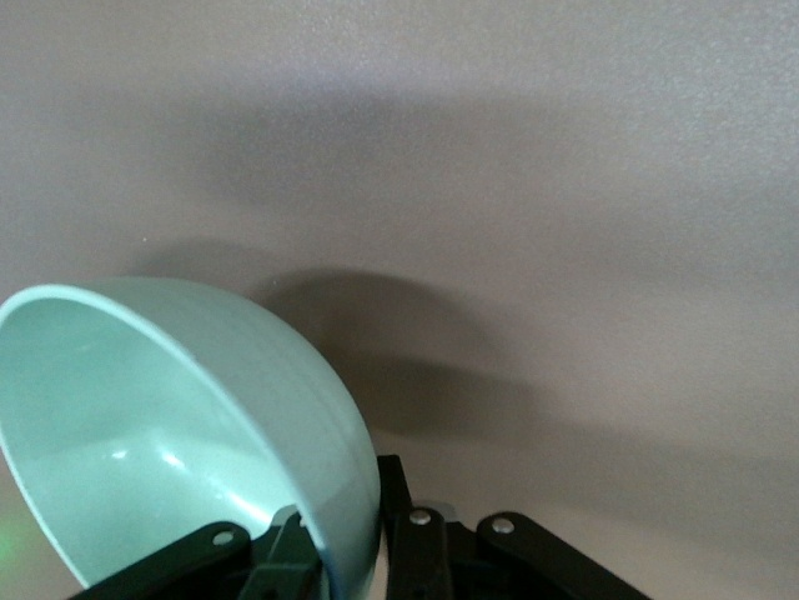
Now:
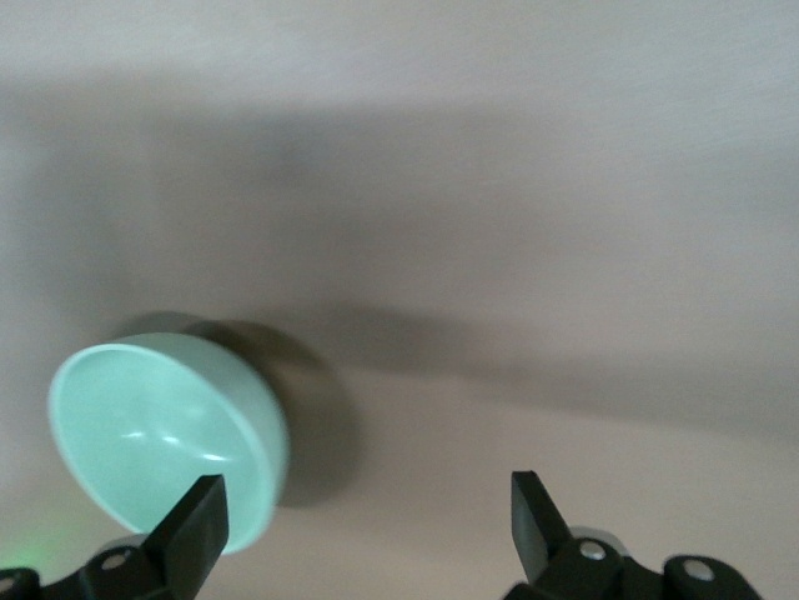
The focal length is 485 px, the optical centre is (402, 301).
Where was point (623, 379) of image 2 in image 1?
out of view
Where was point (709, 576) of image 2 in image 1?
on the gripper
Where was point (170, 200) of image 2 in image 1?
[282, 43]
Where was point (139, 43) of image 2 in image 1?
out of view
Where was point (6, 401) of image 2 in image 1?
out of view
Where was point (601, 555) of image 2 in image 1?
on the gripper
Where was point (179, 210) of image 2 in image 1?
[295, 62]
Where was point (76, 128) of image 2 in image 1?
out of view
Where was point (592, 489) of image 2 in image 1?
out of view
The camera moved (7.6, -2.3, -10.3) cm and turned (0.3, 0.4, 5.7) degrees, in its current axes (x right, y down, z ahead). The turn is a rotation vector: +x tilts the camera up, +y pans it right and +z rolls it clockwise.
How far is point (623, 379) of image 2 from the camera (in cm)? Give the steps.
In image 1: out of view, so can't triangulate
Depth ≈ 22.5 cm
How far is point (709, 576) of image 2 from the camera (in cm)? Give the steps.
In image 1: it moves with the camera, so can't triangulate
Depth ≈ 9.3 cm
